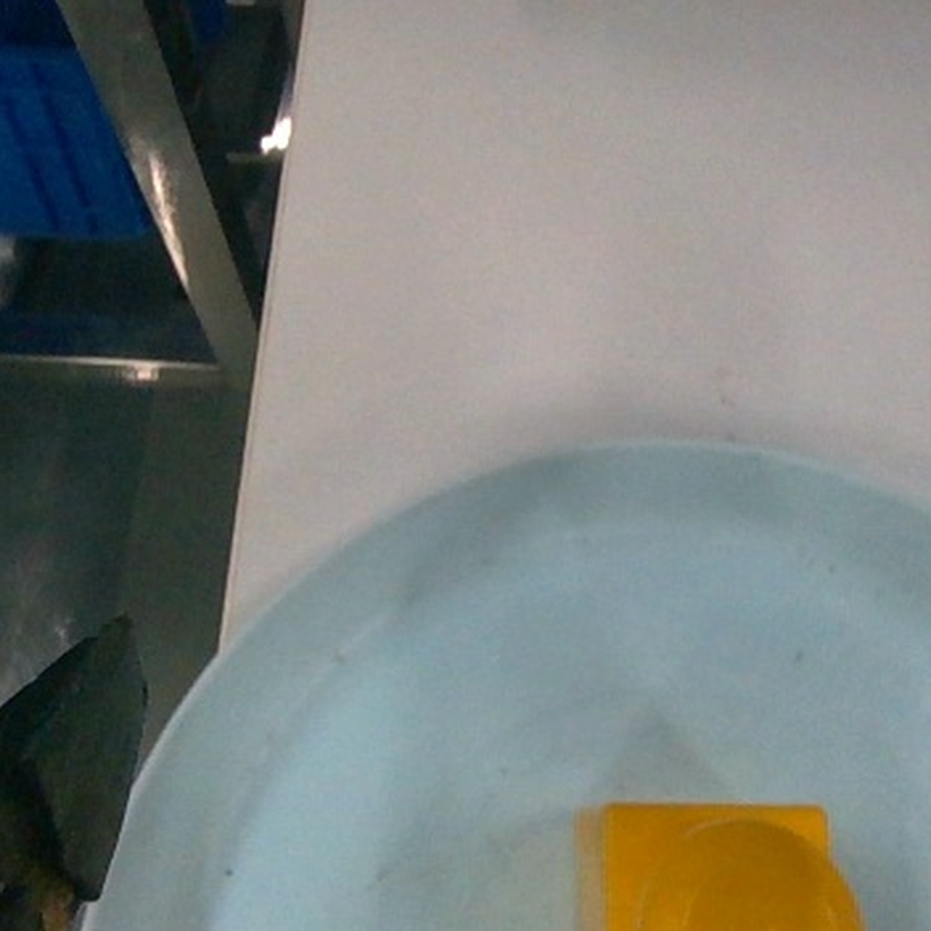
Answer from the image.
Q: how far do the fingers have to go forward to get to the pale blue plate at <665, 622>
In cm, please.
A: 7.2 cm
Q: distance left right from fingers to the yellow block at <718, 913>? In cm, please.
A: right 1.9 cm
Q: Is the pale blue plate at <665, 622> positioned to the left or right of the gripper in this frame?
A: right
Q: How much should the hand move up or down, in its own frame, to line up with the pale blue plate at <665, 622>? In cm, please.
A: down 5.5 cm
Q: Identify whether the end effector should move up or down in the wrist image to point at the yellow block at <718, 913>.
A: down
